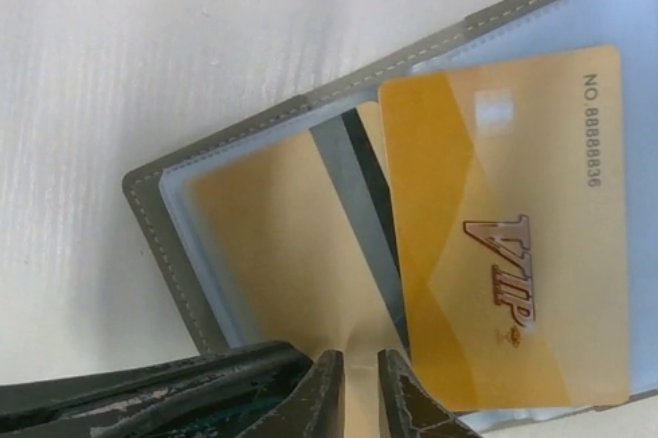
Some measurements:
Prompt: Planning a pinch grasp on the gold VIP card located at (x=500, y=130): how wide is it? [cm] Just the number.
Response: 5.5

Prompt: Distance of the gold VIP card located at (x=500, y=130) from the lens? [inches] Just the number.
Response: 5.4

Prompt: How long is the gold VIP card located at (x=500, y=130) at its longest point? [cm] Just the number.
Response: 8.7

